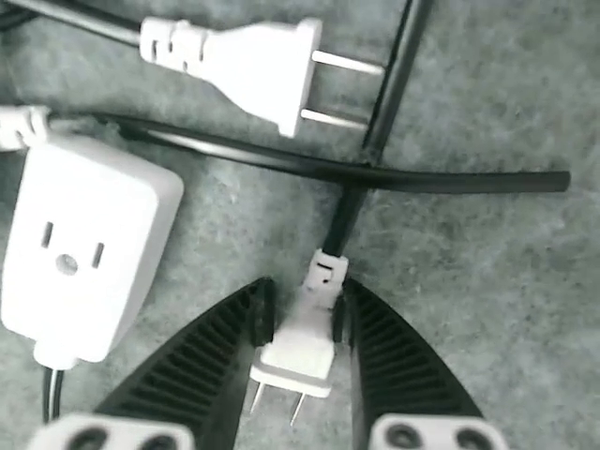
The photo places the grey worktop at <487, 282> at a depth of 127 millimeters.
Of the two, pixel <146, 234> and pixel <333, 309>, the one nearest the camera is pixel <146, 234>.
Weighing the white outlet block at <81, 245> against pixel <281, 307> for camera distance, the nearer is the white outlet block at <81, 245>.
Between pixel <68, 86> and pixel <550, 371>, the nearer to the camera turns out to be pixel <68, 86>.
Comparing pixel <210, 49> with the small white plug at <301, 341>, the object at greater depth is the small white plug at <301, 341>.
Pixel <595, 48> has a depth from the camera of 105 millimeters.
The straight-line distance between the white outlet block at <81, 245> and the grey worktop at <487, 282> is 113 millimeters.
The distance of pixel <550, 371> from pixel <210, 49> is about 140 millimeters.
